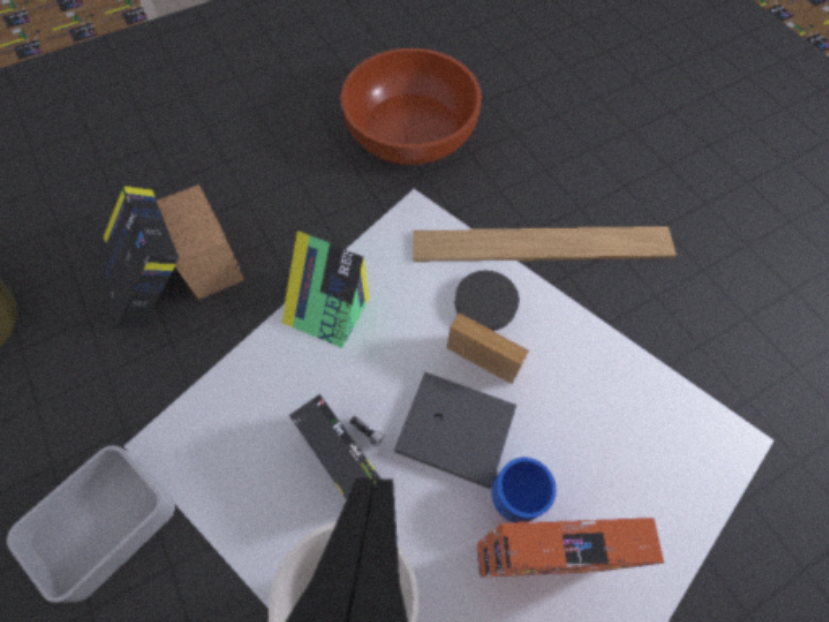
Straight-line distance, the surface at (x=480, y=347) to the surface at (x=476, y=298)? roughly 7 cm
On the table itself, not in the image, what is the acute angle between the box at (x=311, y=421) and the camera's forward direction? roughly 38°
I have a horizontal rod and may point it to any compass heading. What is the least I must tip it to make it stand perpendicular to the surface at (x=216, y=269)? roughly 0°
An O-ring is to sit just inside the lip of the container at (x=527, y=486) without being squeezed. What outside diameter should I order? roughly 4 cm
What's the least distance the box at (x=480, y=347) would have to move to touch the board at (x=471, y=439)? roughly 2 cm
